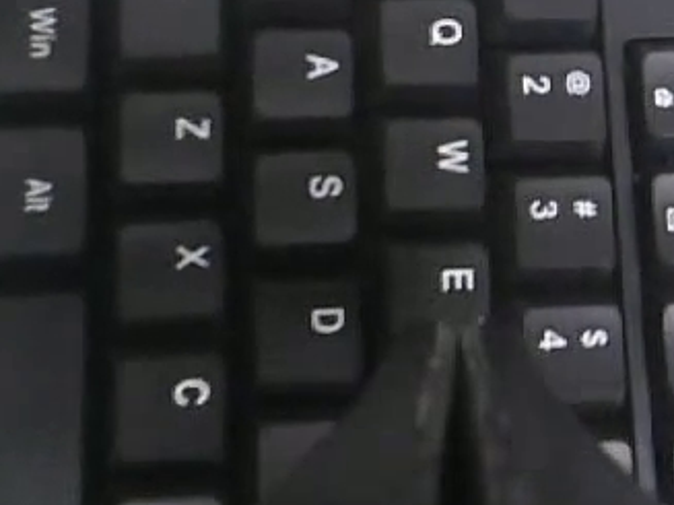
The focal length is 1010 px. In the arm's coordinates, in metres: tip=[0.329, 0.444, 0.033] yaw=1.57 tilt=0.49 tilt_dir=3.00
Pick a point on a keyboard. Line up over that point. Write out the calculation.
Keyboard: at (254, 81)
Where the gripper would land: (437, 423)
Error right in the image ≈ -0.028 m
Error up in the image ≈ 0.048 m
Image right, in the arm's axes = (cos(yaw), sin(yaw)) = (cos(1.57), sin(1.57)) = (0.001, 1.000)
Image up, in the arm's axes = (-sin(yaw), cos(yaw)) = (-1.000, 0.001)
Move = error right · image right + error up · image up = -0.028 · (0.001, 1.000) + 0.048 · (-1.000, 0.001) = (-0.048, -0.028) m
Goal = tip + move = (0.329, 0.444) + (-0.048, -0.028) = (0.281, 0.416) m
Distance to move = √((-0.048)² + (-0.028)²) = 0.056 m
Already lined up (within 0.02 m)? 0.056 ≥ 0.02, so no
